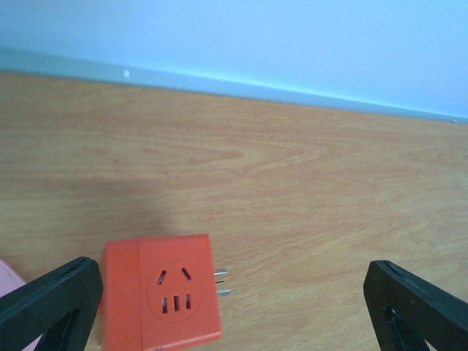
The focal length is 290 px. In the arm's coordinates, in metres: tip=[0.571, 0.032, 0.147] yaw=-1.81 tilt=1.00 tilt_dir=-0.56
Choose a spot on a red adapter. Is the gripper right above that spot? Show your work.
Red adapter: at (161, 300)
Where the gripper would land: (175, 290)
Gap right in the picture ≈ -0.007 m
Gap up in the picture ≈ -0.005 m
Picture right, in the arm's axes = (cos(yaw), sin(yaw)) = (cos(-1.81), sin(-1.81)) = (-0.237, -0.972)
Picture up, in the arm's axes = (-sin(yaw), cos(yaw)) = (0.972, -0.237)
Move = gap right × picture right + gap up × picture up = -0.007 × (-0.237, -0.972) + (-0.005) × (0.972, -0.237) = (-0.003, 0.008) m
Goal = tip + move = (0.571, 0.032) + (-0.003, 0.008) = (0.568, 0.040) m
Length of the move = √((-0.003)² + 0.008²) = 0.009 m
Lined up (within 0.02 m)? 0.009 < 0.02, so yes
